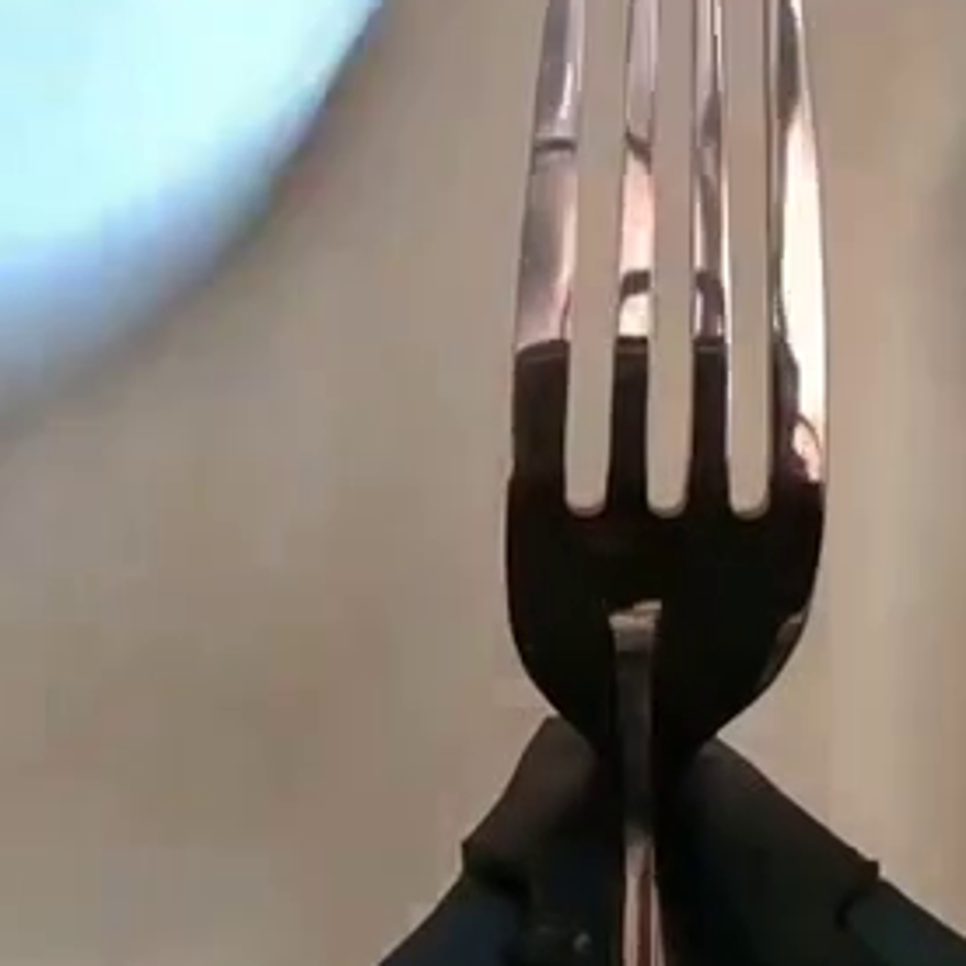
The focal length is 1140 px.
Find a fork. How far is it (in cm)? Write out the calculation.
Pixel: (663, 596)
Edge pixels: (510, 568), (814, 584)
Apparent size = √((814 - 510)² + (584 - 568)²) = 304 px
True size ≈ 2.4 cm
Depth = focal length · true size / apparent size = 1140 · 2.4 / 304 = 9.0 cm
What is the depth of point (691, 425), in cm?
8.6
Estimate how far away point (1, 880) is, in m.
0.17
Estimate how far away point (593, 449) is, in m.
0.09
